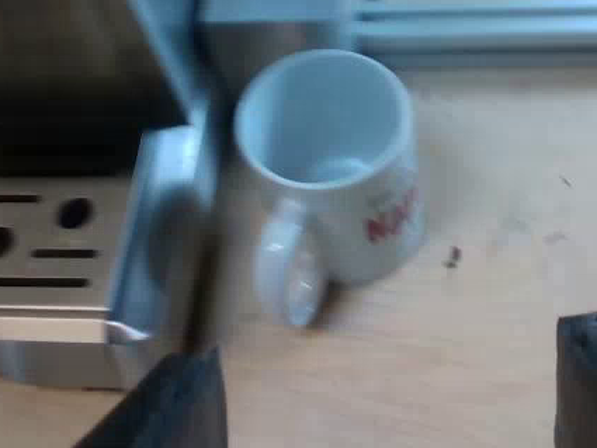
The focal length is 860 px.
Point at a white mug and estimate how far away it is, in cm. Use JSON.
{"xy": [325, 120], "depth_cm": 44.9}
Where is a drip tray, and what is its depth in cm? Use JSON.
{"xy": [49, 256], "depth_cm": 42.5}
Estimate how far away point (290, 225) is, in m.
0.39
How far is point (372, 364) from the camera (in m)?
0.44
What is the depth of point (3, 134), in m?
0.47
